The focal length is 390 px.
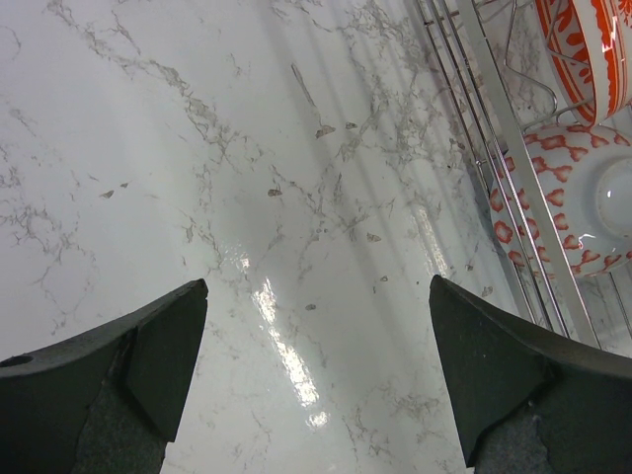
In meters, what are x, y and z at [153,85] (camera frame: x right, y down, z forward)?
(-0.129, -0.117, 0.294)

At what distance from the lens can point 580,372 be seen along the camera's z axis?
0.203ft

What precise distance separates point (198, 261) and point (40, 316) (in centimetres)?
12.7

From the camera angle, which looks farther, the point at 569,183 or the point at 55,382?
the point at 569,183

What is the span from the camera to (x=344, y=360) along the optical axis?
310mm

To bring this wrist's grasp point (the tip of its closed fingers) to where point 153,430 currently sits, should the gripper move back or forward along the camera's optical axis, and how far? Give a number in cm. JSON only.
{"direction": "back", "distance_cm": 4.7}

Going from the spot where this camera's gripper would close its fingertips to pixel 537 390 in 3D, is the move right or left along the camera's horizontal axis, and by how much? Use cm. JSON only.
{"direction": "right", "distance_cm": 4.4}

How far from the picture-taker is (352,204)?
1.005 feet

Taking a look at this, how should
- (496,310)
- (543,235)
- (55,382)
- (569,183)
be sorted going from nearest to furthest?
(55,382), (496,310), (543,235), (569,183)

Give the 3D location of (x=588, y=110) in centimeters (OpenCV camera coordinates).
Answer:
(16.7, -8.0, 24.0)

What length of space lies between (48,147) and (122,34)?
0.103 metres

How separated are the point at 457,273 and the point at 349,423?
0.150 meters

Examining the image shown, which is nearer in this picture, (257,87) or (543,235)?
(543,235)

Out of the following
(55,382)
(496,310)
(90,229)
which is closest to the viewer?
(55,382)

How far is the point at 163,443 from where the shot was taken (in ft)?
0.358

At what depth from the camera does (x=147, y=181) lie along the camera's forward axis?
11.63 inches

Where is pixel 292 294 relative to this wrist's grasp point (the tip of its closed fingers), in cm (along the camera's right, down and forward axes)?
(-2.1, 2.6, 15.6)

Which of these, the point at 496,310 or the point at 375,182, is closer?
the point at 496,310

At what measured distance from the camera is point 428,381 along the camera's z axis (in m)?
0.315

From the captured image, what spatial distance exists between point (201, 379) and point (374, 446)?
0.150 m

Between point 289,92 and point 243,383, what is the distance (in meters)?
0.231

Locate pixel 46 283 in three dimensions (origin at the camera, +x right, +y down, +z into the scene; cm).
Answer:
(-21.0, 3.5, 29.2)

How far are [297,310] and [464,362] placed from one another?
0.204 meters

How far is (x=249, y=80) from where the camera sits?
29.8 cm

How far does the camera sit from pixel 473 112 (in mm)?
302

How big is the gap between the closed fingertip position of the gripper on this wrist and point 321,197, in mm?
164

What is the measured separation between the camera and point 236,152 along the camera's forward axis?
0.982 ft
